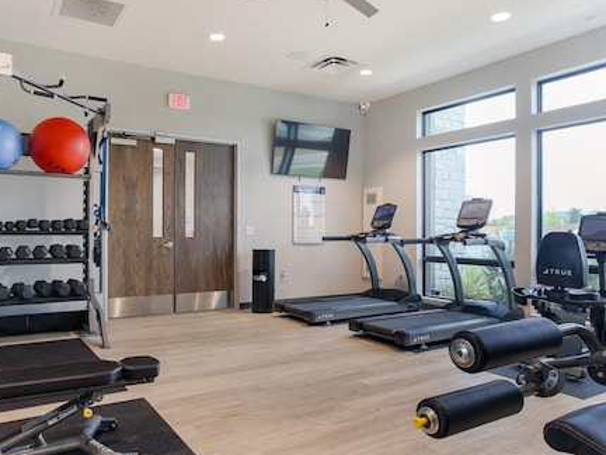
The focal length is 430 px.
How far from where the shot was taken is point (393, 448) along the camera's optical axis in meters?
2.37

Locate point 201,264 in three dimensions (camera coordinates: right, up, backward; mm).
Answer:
(-1454, -524, -5974)

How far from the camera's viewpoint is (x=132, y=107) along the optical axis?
5.30 m

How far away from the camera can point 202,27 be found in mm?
4404

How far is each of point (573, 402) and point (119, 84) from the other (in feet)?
17.9

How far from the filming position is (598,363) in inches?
59.8

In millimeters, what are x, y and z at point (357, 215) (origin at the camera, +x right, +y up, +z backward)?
(881, 207, -7565)

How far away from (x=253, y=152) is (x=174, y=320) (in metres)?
2.68

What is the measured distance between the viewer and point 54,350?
12.3ft

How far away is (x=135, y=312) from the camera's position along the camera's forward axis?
5433mm

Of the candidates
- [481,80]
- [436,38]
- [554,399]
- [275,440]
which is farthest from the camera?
[481,80]

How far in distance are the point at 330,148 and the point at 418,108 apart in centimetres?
143

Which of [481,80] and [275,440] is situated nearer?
[275,440]

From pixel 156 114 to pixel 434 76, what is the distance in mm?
3885

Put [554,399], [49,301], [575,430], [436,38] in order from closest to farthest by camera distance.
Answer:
[575,430]
[554,399]
[49,301]
[436,38]

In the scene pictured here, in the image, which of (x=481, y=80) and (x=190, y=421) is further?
(x=481, y=80)

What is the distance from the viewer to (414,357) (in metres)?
4.16

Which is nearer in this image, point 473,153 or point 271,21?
point 271,21

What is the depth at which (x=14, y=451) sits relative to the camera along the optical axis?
1.87 meters

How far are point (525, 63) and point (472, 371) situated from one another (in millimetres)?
5448

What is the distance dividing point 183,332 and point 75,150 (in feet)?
7.32

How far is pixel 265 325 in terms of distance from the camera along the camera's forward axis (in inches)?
207

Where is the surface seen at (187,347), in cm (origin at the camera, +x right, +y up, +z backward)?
(-113, -116, -409)
